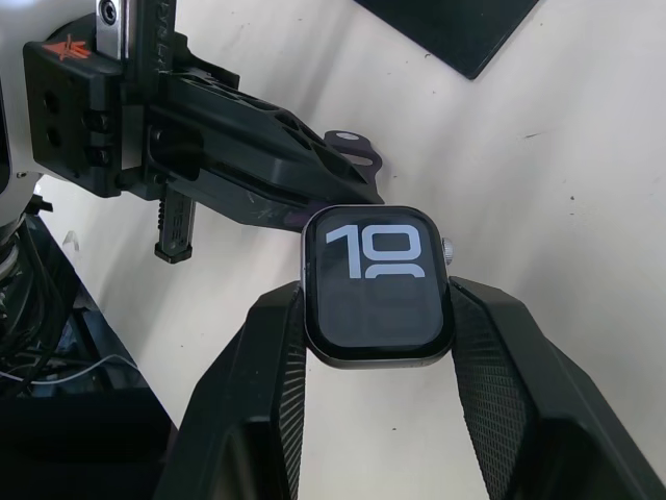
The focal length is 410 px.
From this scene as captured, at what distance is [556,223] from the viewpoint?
13.0cm

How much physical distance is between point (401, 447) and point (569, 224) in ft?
0.299

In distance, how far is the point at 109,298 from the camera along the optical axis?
1.059 feet

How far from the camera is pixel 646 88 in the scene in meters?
0.120

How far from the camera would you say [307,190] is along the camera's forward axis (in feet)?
0.344

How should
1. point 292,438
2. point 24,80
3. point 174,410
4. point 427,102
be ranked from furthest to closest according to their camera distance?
point 174,410, point 427,102, point 24,80, point 292,438

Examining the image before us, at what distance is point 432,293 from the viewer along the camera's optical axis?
0.302ft

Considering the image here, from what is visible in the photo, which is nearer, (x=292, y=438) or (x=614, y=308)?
(x=292, y=438)

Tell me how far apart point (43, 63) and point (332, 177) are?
76mm

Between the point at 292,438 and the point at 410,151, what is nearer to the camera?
the point at 292,438

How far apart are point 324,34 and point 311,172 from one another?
0.145 meters

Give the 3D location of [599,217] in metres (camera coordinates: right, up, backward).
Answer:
(0.081, 0.010, -0.123)

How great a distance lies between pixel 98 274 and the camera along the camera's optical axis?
344mm

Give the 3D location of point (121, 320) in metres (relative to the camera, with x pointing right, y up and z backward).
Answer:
(-0.160, -0.052, -0.306)

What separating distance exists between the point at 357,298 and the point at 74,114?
3.22 inches

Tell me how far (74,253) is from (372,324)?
392mm

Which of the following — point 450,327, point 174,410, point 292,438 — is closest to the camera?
point 292,438

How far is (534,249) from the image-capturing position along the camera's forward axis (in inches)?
5.23

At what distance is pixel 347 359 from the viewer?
87mm

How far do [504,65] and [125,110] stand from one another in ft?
0.422

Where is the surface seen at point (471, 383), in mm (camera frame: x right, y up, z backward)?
(28, -27, -84)

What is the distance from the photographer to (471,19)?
0.512 ft

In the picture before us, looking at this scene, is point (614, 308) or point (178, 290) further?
point (178, 290)
